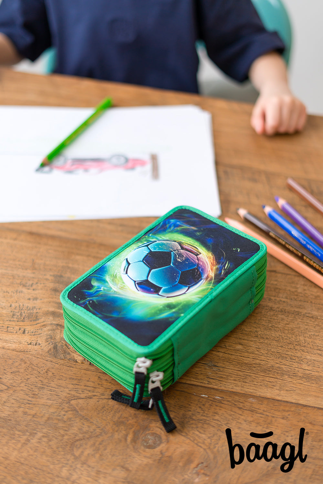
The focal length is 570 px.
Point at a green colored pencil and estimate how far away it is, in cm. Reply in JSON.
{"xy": [77, 131], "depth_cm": 77.1}
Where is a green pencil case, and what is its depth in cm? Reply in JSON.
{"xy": [163, 303], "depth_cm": 47.1}
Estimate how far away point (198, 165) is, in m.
0.733
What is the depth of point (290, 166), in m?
0.730
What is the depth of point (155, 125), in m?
0.801
